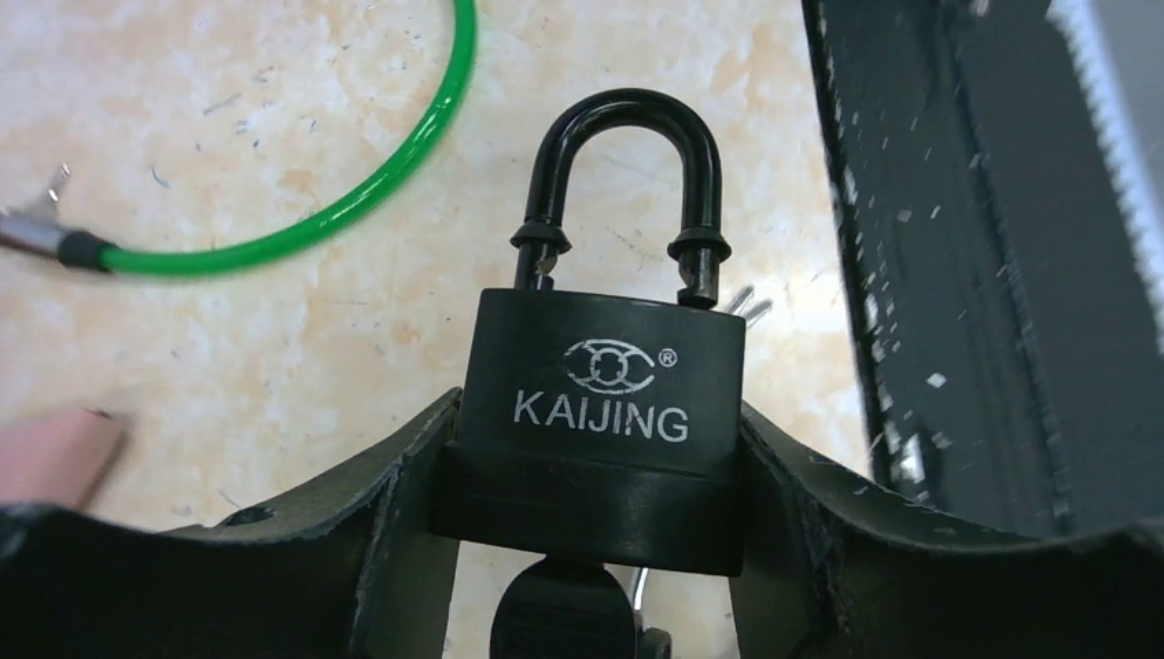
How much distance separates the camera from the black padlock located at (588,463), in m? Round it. Maybe 0.10 metres.
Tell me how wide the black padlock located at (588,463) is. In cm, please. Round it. 5 centimetres or so.
